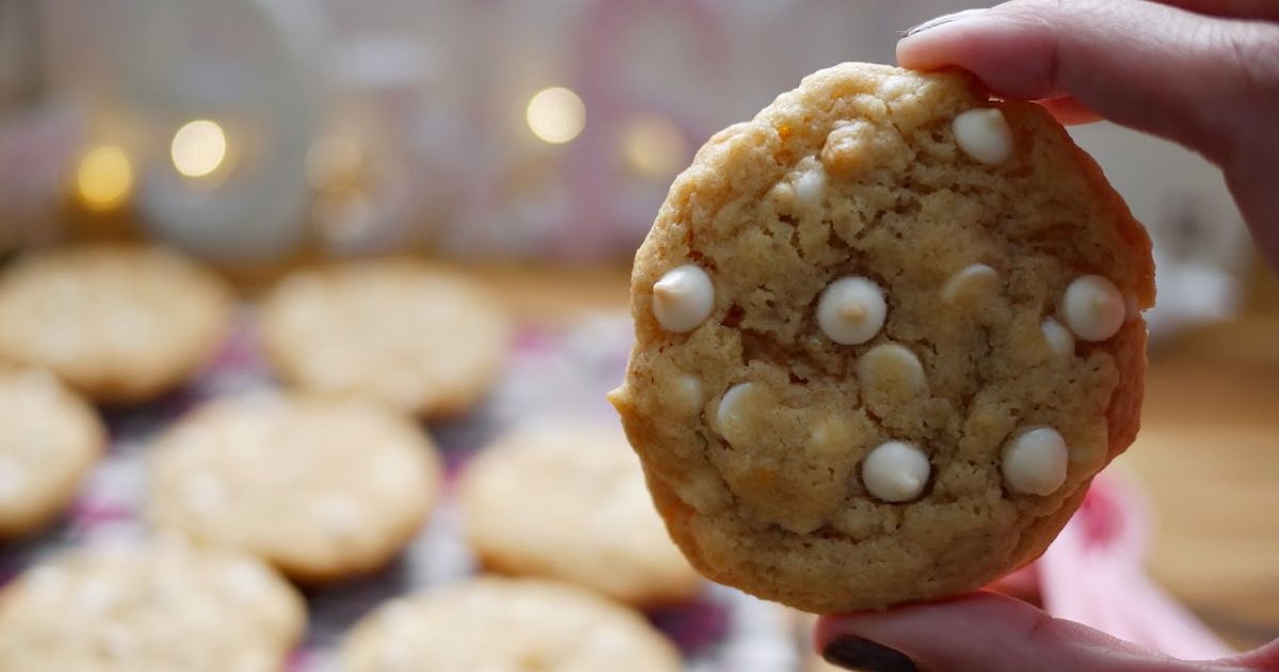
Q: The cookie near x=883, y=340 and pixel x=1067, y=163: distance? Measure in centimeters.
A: 3 centimeters
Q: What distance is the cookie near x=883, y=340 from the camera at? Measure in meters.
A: 0.26 meters
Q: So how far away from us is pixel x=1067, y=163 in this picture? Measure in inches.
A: 10 inches
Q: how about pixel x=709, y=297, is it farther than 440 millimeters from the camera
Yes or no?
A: no
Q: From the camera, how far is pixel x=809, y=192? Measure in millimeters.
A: 257 millimeters
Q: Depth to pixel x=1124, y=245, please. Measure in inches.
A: 10 inches
